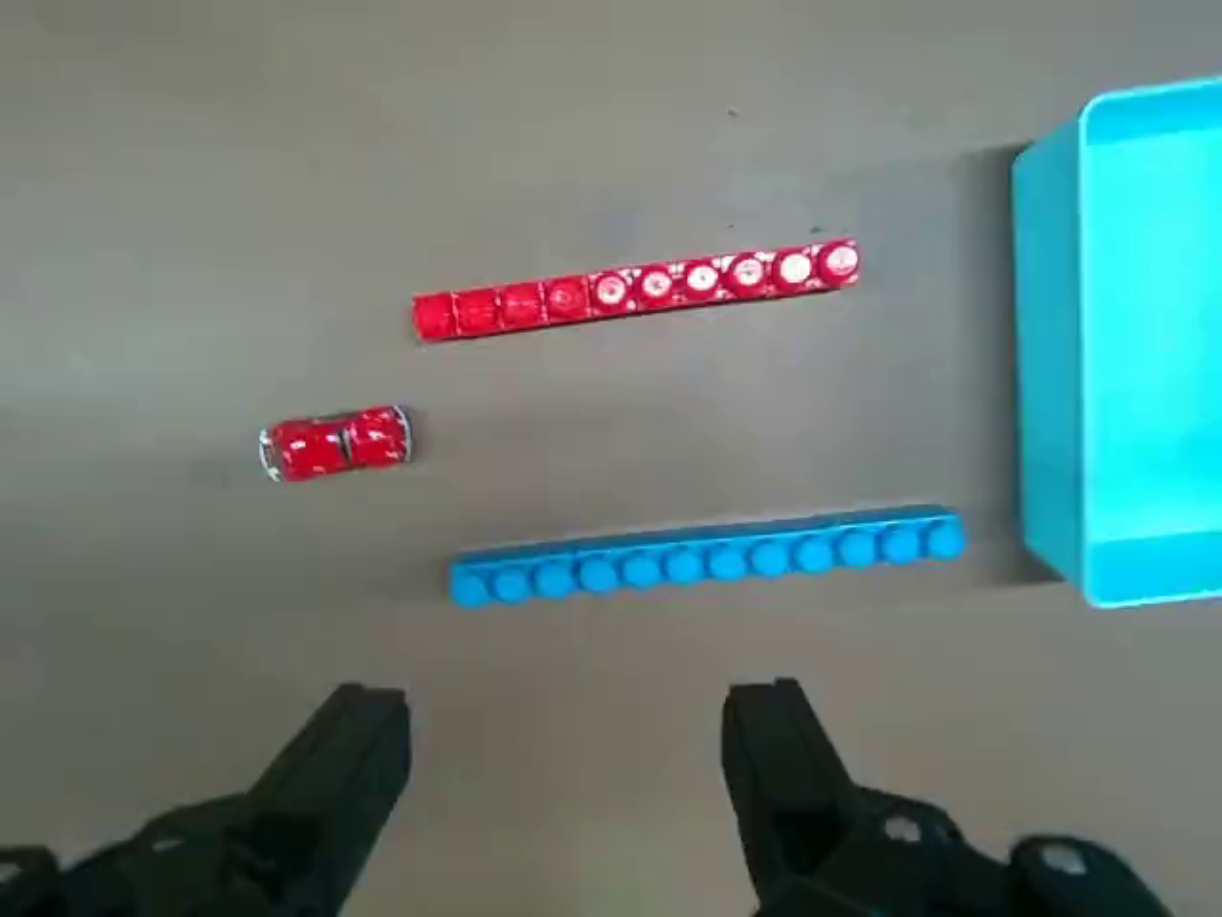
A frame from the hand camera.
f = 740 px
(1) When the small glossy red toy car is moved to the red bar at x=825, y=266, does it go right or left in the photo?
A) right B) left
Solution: A
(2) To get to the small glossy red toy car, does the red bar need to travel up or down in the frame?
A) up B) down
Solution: B
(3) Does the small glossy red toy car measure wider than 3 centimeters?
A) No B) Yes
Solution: B
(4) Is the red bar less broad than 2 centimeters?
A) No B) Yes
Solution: A
